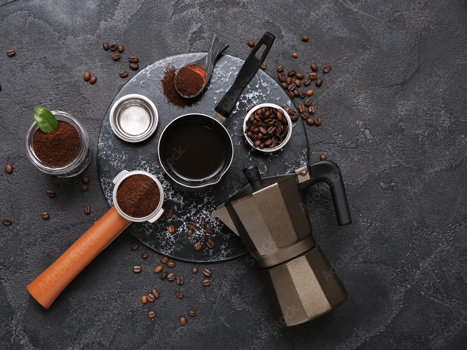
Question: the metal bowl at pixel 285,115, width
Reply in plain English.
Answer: I'd say 6.6 cm.

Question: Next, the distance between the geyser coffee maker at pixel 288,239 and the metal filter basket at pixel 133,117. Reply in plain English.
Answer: Roughly 27.1 cm.

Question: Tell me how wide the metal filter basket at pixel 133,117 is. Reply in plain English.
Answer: 6.8 cm wide.

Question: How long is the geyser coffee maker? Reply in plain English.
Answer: It measures roughly 19.9 cm.

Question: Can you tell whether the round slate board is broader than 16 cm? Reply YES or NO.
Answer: YES.

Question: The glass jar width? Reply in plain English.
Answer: Looks like 8.4 cm.

